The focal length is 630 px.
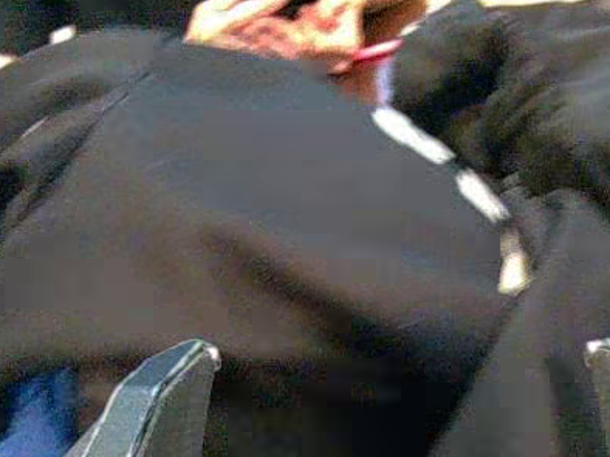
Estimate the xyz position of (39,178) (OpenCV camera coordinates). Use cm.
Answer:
(-6.3, -1.1, 15.8)

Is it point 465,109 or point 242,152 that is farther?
point 465,109

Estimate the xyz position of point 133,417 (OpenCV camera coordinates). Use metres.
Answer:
(-0.022, 0.025, 0.082)

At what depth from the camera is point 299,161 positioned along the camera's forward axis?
0.166 meters

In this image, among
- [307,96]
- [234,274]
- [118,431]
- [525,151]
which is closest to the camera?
[118,431]

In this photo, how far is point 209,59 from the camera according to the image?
0.644ft

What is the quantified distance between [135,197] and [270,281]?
1.43 inches

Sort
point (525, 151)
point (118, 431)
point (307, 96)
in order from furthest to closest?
point (525, 151) > point (307, 96) > point (118, 431)

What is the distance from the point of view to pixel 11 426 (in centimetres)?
18.5

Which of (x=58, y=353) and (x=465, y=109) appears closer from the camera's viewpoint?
(x=58, y=353)

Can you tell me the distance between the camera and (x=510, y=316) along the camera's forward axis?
14.0cm

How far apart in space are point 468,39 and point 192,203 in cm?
28.2

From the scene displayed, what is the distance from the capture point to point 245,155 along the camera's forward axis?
16.1 centimetres

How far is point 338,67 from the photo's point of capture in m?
0.614

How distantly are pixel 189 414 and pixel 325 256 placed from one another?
51 mm

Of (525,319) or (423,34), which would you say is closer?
(525,319)

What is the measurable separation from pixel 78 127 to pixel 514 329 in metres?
0.115

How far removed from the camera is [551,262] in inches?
5.92

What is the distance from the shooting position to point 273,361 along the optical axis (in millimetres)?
137

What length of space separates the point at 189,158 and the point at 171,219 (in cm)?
1.9

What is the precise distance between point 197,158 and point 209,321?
40 mm

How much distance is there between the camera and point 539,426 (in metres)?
0.126

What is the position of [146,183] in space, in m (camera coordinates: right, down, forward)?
(-0.035, -0.010, 0.146)
